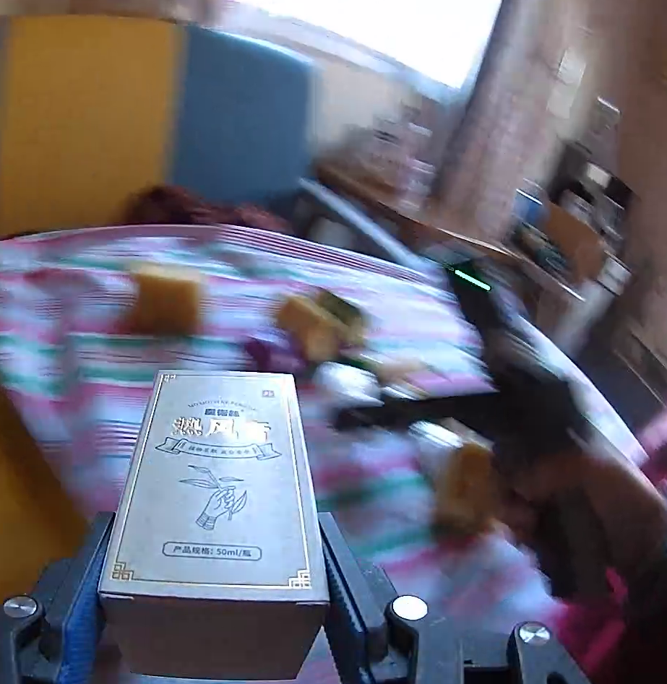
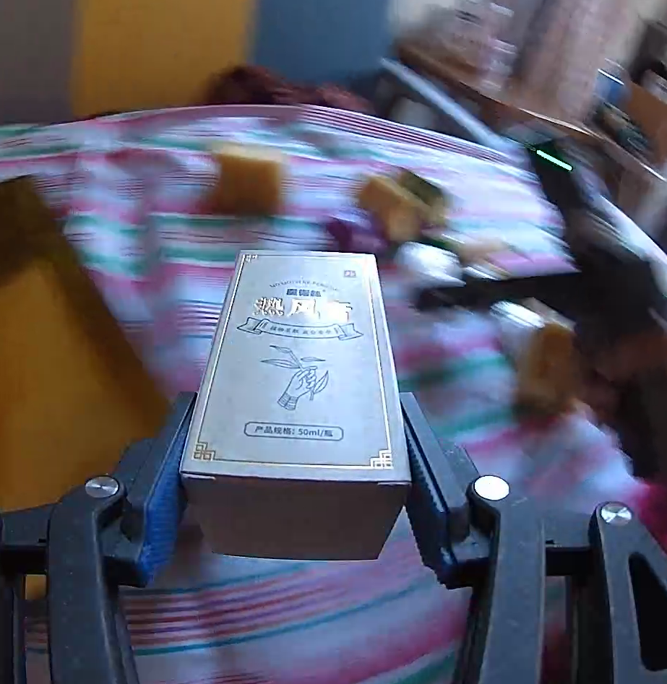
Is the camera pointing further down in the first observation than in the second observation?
no
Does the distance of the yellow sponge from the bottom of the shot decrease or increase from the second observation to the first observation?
decrease
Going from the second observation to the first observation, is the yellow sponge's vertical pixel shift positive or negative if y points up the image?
negative
